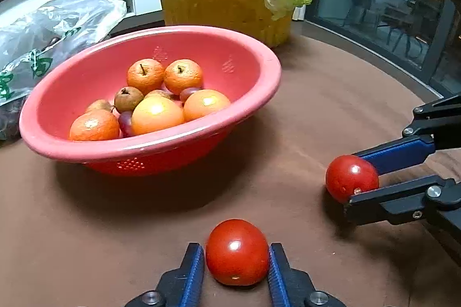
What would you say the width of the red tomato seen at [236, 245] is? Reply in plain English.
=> In reality, the red tomato seen at [236, 245] is 2.9 centimeters wide.
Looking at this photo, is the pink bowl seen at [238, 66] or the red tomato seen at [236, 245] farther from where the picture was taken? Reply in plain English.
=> Checking the pink bowl seen at [238, 66] against the red tomato seen at [236, 245], the farther from the camera turns out to be the pink bowl.
